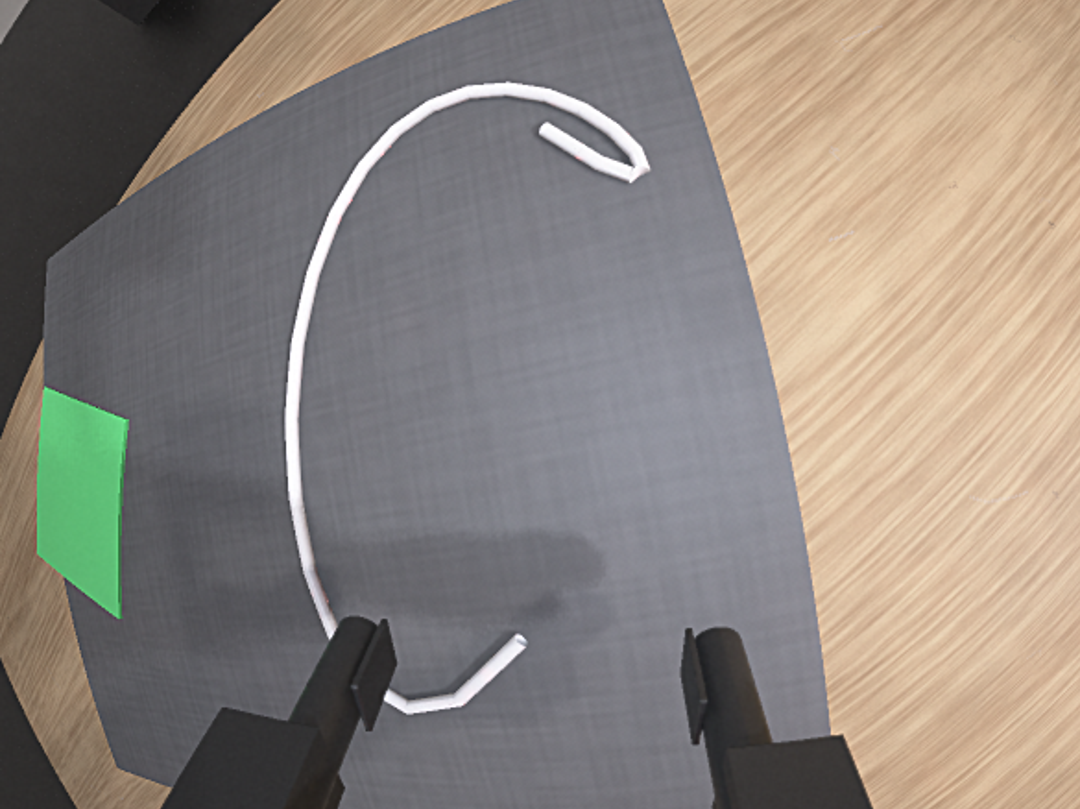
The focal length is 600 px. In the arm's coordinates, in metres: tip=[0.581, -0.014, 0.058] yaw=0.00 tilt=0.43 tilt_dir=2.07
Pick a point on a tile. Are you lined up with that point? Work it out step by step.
Tile: at (82, 495)
Where the gripper would land: (585, 593)
Error right in the picture ≈ -0.288 m
Error up in the picture ≈ 0.008 m
Picture right, in the arm's axes = (cos(yaw), sin(yaw)) = (cos(0.00), sin(0.00)) = (1.000, 0.000)
Picture up, in the arm's axes = (-sin(yaw), cos(yaw)) = (0.000, 1.000)
Move = error right · picture right + error up · picture up = -0.288 · (1.000, 0.000) + 0.008 · (0.000, 1.000) = (-0.288, 0.008) m
Target = tip + move = (0.581, -0.014) + (-0.288, 0.008) = (0.293, -0.006) m
Distance to move = √((-0.288)² + 0.008²) = 0.288 m
Lined up (within 0.02 m)? 0.288 ≥ 0.02, so no
